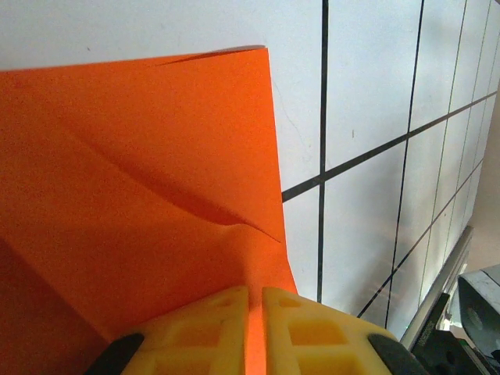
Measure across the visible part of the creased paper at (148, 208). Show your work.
Actual size ≈ 5.7 cm
Edge pixels: (148, 59), (148, 320)
Size in pixels = 320 - 59 = 261 px
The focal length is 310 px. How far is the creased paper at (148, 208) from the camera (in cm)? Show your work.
Depth = focal length · actual size / size in pixels = 310 · 5.7 / 261 = 6.8 cm
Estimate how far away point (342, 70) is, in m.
0.117
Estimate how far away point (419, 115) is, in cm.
19.7
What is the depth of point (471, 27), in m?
0.258
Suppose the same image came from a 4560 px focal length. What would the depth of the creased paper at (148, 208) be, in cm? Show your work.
Depth = focal length · actual size / size in pixels = 4560 · 5.7 / 261 = 99.6 cm
